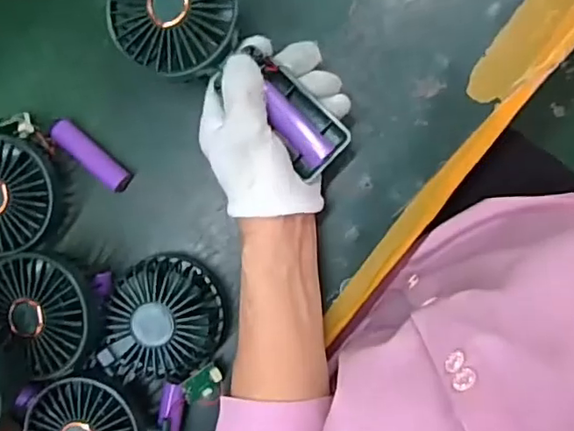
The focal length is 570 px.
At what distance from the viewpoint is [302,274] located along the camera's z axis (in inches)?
15.28

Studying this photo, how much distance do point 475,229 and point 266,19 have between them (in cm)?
23.3

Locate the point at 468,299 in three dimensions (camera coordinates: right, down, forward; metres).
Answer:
(0.106, 0.049, 0.338)

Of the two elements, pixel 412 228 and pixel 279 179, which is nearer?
pixel 279 179

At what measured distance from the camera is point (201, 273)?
1.375 feet

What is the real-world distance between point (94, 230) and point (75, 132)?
0.076m

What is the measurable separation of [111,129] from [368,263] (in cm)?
22.1

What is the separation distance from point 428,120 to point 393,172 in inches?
1.75

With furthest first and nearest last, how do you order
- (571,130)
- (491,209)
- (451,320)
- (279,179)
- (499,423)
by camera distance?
(571,130)
(491,209)
(279,179)
(451,320)
(499,423)

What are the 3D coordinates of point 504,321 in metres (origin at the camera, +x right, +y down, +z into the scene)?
(0.114, 0.055, 0.302)

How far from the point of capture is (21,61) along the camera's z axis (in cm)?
43.4

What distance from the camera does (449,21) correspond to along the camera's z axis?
16.25 inches

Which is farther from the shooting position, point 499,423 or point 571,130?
point 571,130

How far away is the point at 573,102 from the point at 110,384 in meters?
0.982

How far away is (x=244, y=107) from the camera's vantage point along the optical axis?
1.161 ft

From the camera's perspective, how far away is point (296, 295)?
38.3 centimetres

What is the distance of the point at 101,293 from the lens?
41.1cm

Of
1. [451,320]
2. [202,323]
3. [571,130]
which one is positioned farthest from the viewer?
[571,130]

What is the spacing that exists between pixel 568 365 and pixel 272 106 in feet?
0.747

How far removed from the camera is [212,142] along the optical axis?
0.374 m

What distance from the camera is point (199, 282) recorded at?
41.6 centimetres

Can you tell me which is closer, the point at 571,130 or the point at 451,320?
the point at 451,320

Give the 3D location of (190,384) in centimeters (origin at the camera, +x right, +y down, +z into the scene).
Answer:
(-7.2, 12.5, 42.1)
